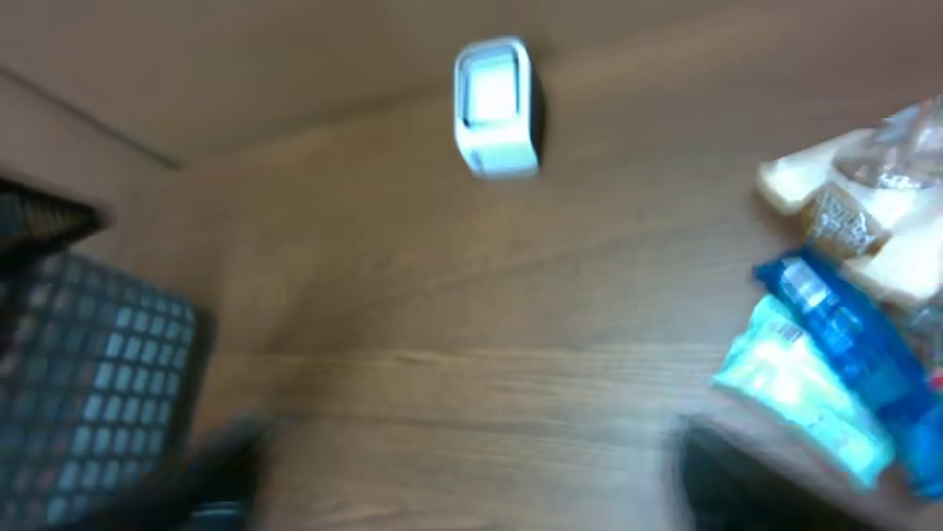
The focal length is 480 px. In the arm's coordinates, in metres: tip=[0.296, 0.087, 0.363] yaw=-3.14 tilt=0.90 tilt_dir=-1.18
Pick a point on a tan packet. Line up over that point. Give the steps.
Tan packet: pixel (840, 224)
Where the gripper would land: (653, 452)
Error right in the image ≈ 0.165 m
Error up in the image ≈ 0.169 m
Image right, in the arm's axes = (cos(yaw), sin(yaw)) = (cos(-3.14), sin(-3.14)) = (-1.000, -0.002)
Image up, in the arm's axes = (-sin(yaw), cos(yaw)) = (0.002, -1.000)
Move = error right × image right + error up × image up = 0.165 × (-1.000, -0.002) + 0.169 × (0.002, -1.000) = (-0.165, -0.169) m
Target = tip + move = (0.296, 0.087) + (-0.165, -0.169) = (0.131, -0.082) m
Distance to move = √((-0.165)² + (-0.169)²) = 0.236 m
Already lined up (within 0.02 m)? 0.236 ≥ 0.02, so no
